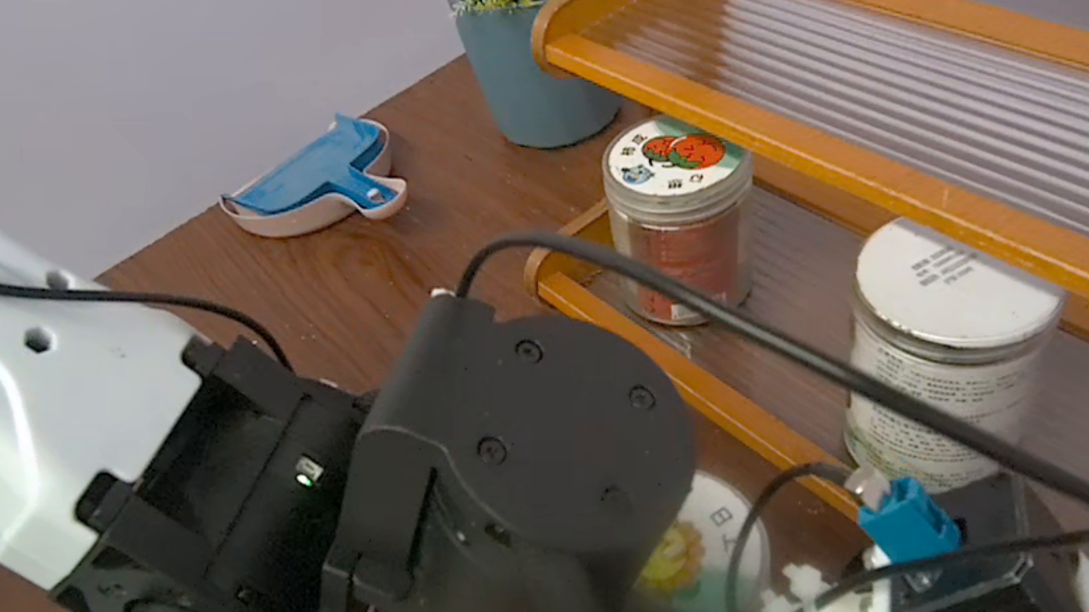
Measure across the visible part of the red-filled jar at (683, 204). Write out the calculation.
Real span ≈ 8.9 cm
Endpoints: (604, 171), (747, 231)
Span in pixels = sqrt((747 - 604)^2 + (231 - 171)^2) = 155 px
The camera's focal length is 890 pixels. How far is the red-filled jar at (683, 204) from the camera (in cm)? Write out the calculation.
Depth = focal length * real span / span in pixels = 890 * 8.9 / 155 = 51.1 cm
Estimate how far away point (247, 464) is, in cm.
23.9
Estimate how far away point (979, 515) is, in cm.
19.7
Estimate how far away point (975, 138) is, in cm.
37.4
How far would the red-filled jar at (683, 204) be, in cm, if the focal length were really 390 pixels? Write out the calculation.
Depth = focal length * real span / span in pixels = 390 * 8.9 / 155 = 22.4 cm
